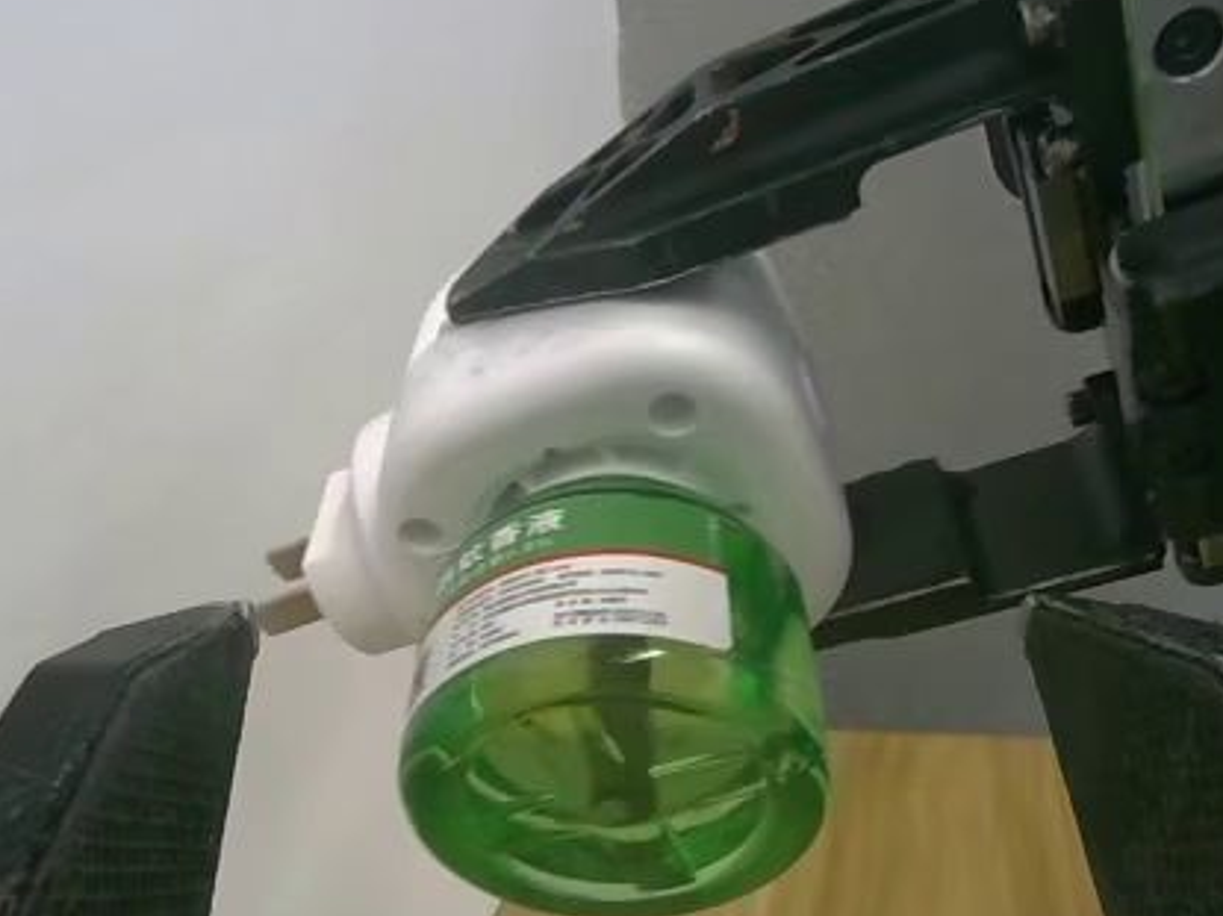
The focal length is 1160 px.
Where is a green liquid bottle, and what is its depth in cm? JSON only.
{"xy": [667, 699], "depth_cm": 10.6}
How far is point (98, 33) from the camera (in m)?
0.303
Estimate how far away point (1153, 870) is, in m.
0.083
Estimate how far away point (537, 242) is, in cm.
12.7
